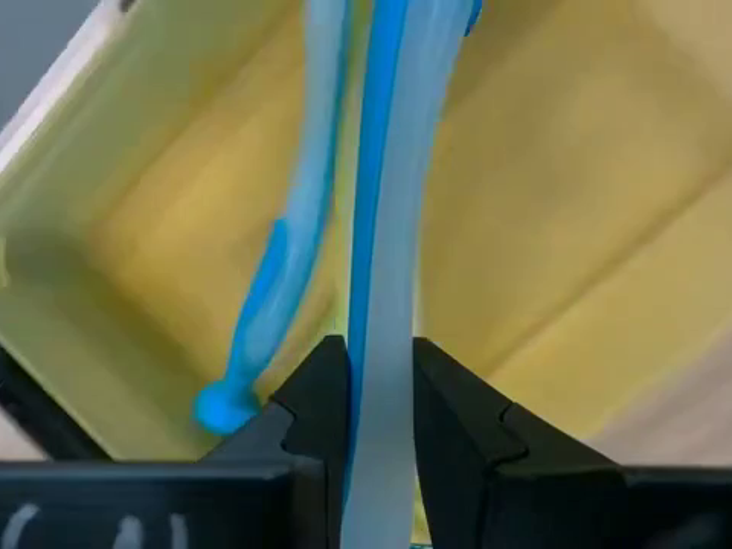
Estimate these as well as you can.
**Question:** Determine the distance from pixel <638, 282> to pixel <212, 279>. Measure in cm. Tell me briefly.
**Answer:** The actual distance between pixel <638, 282> and pixel <212, 279> is close to 18.2 cm.

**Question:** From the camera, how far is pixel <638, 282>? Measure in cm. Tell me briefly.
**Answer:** The range from the camera to pixel <638, 282> is 20.8 cm.

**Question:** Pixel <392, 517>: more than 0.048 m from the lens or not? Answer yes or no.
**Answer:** Yes

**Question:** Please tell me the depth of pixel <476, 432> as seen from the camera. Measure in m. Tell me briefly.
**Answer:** From where the picture was taken, pixel <476, 432> is about 0.067 m away.

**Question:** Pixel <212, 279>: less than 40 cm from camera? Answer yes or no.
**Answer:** Yes

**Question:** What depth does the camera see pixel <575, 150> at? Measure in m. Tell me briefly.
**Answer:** Measured from the camera, pixel <575, 150> is 0.202 m away.

